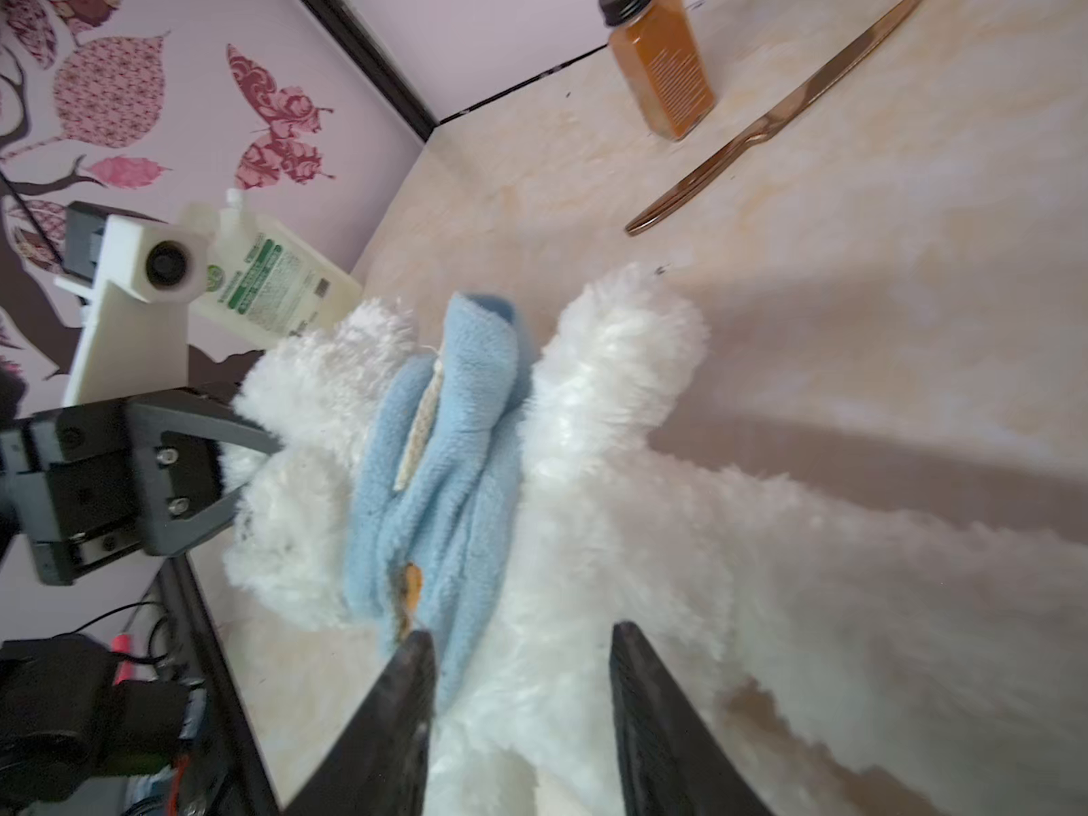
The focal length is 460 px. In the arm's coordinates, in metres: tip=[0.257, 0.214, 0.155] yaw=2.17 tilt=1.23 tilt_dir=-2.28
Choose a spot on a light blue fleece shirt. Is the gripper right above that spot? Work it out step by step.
Light blue fleece shirt: pixel (440, 525)
Going straight down, the gripper lands at: (728, 711)
Error right in the image ~ -0.035 m
Error up in the image ~ 0.037 m
Image right, in the arm's axes = (cos(yaw), sin(yaw)) = (cos(2.17), sin(2.17)) = (-0.564, 0.826)
Image up, in the arm's axes = (-sin(yaw), cos(yaw)) = (-0.826, -0.564)
Move = error right * image right + error up * image up = -0.035 * (-0.564, 0.826) + 0.037 * (-0.826, -0.564) = (-0.011, -0.050) m
Goal = tip + move = (0.257, 0.214) + (-0.011, -0.050) = (0.246, 0.164) m
Length of the move = sqrt((-0.011)**2 + (-0.050)**2) = 0.051 m
Lined up (within 0.02 m)? 0.051 >= 0.02, so no
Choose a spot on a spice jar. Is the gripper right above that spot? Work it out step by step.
Spice jar: pixel (653, 46)
Going straight down, the gripper lands at: (728, 711)
Error right in the image ~ 0.078 m, ignoring height (the point only appears left of the landing spot because of the viewpoint)
Error up in the image ~ 0.346 m
Image right, in the arm's axes = (cos(yaw), sin(yaw)) = (cos(2.17), sin(2.17)) = (-0.564, 0.826)
Image up, in the arm's axes = (-sin(yaw), cos(yaw)) = (-0.826, -0.564)
Move = error right * image right + error up * image up = 0.078 * (-0.564, 0.826) + 0.346 * (-0.826, -0.564) = (-0.330, -0.131) m
Goal = tip + move = (0.257, 0.214) + (-0.330, -0.131) = (-0.073, 0.083) m
Length of the move = sqrt((-0.330)**2 + (-0.131)**2) = 0.355 m
Lined up (within 0.02 m)? 0.355 >= 0.02, so no
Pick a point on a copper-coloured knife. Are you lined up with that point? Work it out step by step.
Copper-coloured knife: pixel (798, 100)
Going straight down, the gripper lands at: (728, 711)
Error right in the image ~ 0.142 m
Error up in the image ~ 0.307 m
Image right, in the arm's axes = (cos(yaw), sin(yaw)) = (cos(2.17), sin(2.17)) = (-0.564, 0.826)
Image up, in the arm's axes = (-sin(yaw), cos(yaw)) = (-0.826, -0.564)
Move = error right * image right + error up * image up = 0.142 * (-0.564, 0.826) + 0.307 * (-0.826, -0.564) = (-0.334, -0.056) m
Goal = tip + move = (0.257, 0.214) + (-0.334, -0.056) = (-0.077, 0.158) m
Length of the move = sqrt((-0.334)**2 + (-0.056)**2) = 0.339 m
Lined up (within 0.02 m)? 0.339 >= 0.02, so no
